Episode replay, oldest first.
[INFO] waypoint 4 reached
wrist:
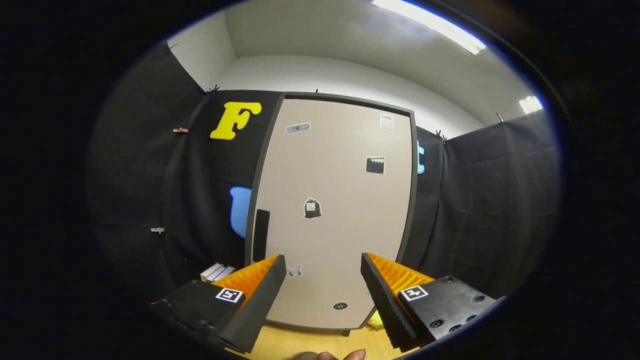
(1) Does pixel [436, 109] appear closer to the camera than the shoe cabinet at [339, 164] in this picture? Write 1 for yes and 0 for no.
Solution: 0
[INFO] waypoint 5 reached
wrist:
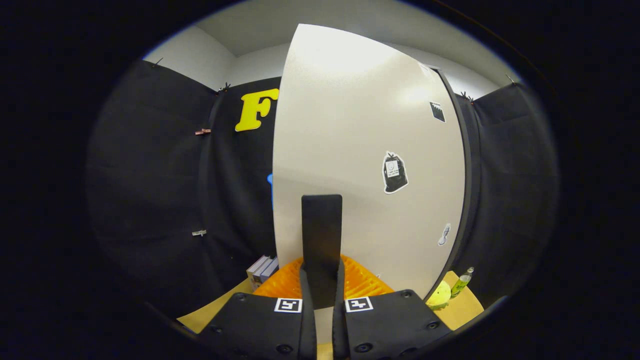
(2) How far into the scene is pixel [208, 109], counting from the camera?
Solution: 70.2 cm
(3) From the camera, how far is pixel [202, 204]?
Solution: 69.5 cm
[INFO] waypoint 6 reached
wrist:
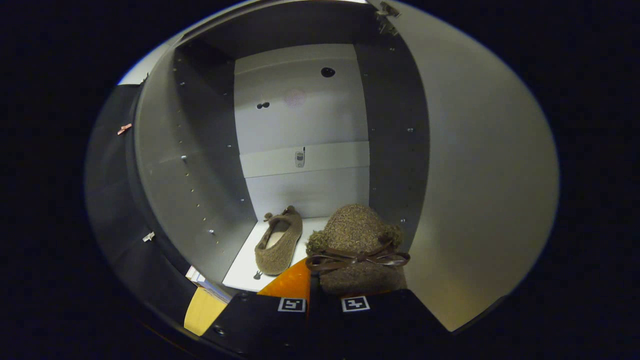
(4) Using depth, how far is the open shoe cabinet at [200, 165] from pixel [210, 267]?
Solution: 21.6 cm
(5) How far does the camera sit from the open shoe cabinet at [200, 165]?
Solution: 23.6 cm
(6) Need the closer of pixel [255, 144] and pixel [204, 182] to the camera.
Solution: pixel [204, 182]
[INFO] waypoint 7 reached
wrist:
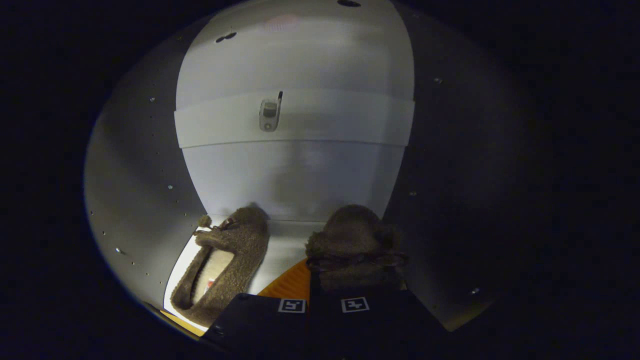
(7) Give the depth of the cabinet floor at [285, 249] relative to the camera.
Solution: 22.1 cm
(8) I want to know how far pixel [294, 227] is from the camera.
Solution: 26.6 cm
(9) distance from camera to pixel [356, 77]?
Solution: 13.9 cm
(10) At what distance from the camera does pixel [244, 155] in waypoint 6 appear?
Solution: 40.2 cm
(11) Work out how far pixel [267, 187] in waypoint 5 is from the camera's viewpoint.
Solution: 74.7 cm
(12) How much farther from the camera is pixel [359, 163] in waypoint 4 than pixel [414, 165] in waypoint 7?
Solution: 9.9 cm
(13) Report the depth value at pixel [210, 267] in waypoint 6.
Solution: 20.7 cm
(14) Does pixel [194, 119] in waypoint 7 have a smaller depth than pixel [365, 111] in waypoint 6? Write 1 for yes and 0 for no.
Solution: 1
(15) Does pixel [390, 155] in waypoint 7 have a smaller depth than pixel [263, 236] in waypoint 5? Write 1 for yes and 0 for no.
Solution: 1
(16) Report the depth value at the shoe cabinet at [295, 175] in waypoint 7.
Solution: 22.1 cm
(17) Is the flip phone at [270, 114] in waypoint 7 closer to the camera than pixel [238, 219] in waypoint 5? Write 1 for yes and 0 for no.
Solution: 1
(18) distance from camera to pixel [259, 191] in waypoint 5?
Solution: 74.7 cm
